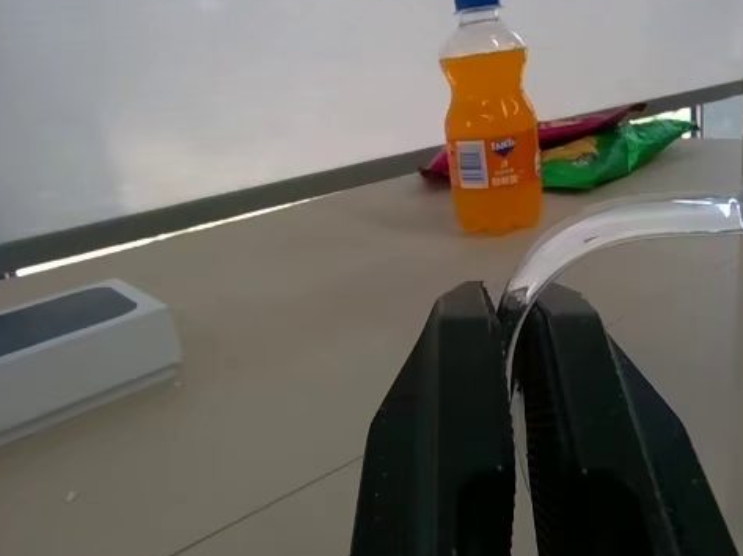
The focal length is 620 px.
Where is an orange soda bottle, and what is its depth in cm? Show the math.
Location: (487, 110)
Endpoints: (446, 111), (531, 105)
Span in the image = √((531 − 446)² + (111 − 105)²) = 85 px
Physical span ≈ 5.7 cm
Distance from the camera = focal length × physical span ÷ span in the image = 620 × 5.7 ÷ 85 = 41.6 cm
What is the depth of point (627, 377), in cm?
7.2
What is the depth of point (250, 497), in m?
0.199
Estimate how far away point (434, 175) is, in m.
0.604
